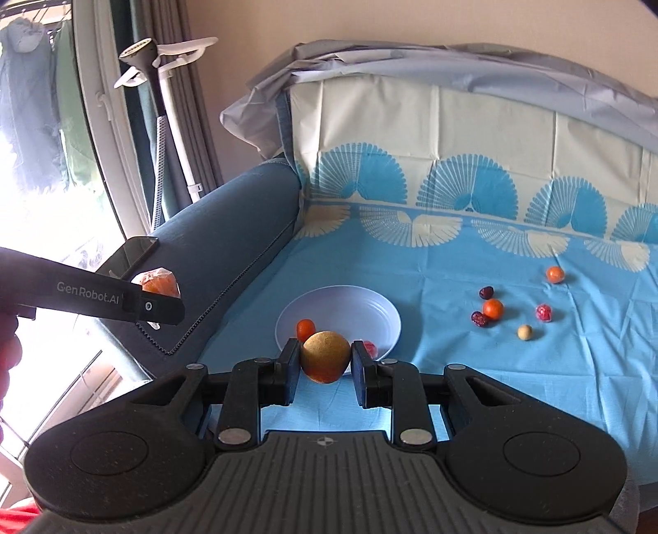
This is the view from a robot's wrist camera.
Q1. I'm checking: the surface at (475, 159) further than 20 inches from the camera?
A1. yes

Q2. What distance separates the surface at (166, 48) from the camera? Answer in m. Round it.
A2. It's 0.57 meters away.

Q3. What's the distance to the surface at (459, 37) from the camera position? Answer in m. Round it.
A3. About 0.60 meters.

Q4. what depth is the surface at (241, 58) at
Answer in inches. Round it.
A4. Close to 33 inches.

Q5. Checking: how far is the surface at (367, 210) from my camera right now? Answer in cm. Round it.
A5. Roughly 77 centimeters from the viewpoint.

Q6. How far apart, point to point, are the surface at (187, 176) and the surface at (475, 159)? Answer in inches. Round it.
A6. I get 33 inches.

